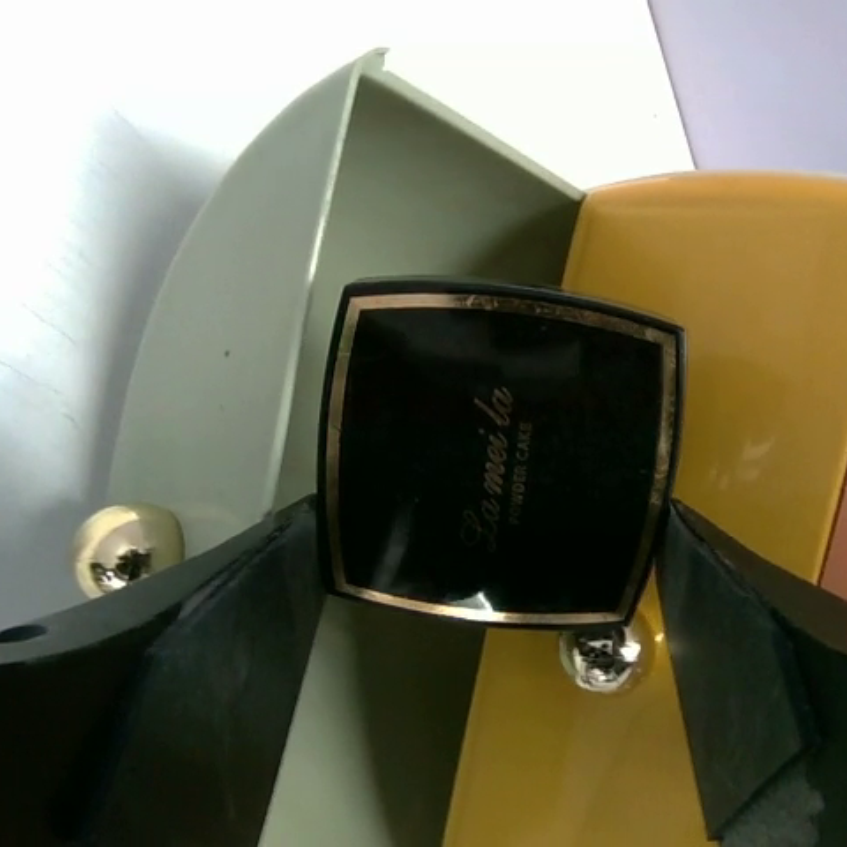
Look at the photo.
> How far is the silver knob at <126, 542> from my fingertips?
about 78 millimetres
